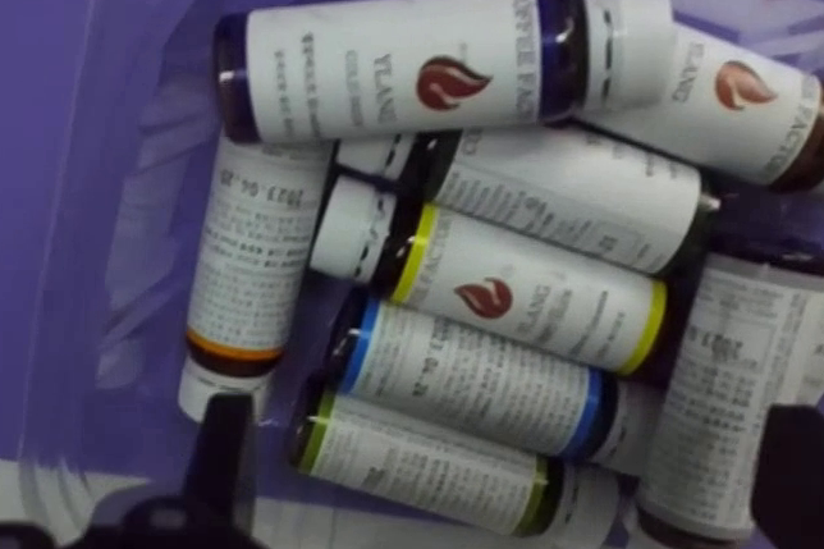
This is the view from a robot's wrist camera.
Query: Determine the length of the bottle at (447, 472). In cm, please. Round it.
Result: around 8 centimeters
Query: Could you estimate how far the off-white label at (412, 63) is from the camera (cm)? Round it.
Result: It's 16 centimeters away.
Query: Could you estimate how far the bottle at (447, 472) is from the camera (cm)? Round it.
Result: Depth: 22 centimeters.
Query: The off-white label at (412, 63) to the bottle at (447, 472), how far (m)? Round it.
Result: I get 0.10 meters.
